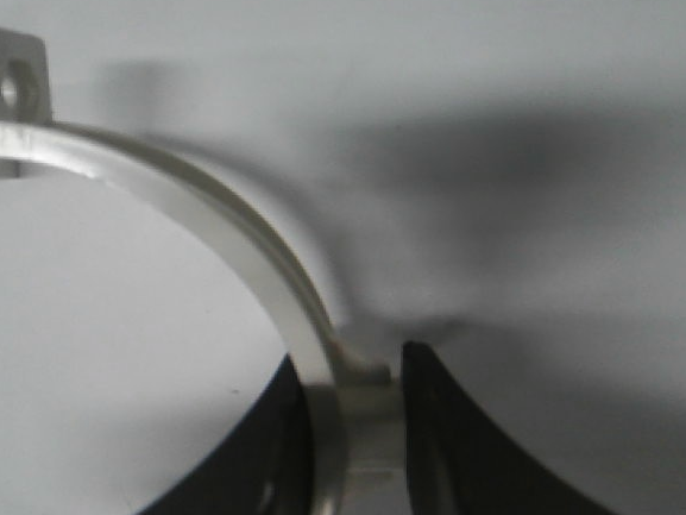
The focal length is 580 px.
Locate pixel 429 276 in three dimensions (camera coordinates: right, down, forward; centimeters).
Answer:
(2.1, 0.5, 13.9)

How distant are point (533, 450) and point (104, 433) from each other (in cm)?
11.0

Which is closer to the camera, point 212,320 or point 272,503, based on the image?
point 272,503

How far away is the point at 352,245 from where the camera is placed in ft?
0.461

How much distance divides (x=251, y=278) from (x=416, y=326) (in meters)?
0.053

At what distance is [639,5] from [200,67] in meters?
0.102

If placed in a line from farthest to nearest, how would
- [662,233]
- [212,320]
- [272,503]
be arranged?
[212,320]
[662,233]
[272,503]

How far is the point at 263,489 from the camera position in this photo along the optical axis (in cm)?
7.1

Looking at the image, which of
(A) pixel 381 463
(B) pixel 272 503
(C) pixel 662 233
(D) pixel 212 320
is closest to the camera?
(B) pixel 272 503

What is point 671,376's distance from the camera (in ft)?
0.449

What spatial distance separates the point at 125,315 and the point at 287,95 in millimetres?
71

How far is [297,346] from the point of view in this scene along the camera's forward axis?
0.335ft

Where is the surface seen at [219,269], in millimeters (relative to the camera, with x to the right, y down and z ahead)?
(-32, 3, 154)

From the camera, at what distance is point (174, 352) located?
0.156 m

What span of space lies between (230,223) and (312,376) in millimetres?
29

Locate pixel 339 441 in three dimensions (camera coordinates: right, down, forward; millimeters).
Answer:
(-1, 27, 89)

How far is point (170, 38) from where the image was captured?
0.465 feet

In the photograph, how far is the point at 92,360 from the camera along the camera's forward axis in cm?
15.8

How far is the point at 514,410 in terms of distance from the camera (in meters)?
0.141

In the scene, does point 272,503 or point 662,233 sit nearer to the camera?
point 272,503

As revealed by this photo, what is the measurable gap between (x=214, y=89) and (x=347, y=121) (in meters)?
0.034

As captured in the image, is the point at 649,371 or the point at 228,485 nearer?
the point at 228,485

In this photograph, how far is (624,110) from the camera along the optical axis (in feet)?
0.432
